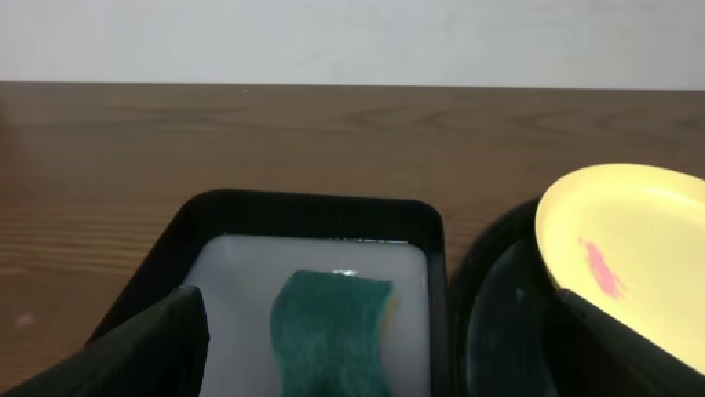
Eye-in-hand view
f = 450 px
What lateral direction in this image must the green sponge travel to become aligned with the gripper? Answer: right
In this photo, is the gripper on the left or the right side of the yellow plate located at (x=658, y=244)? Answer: left
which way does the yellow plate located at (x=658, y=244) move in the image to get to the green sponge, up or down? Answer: down
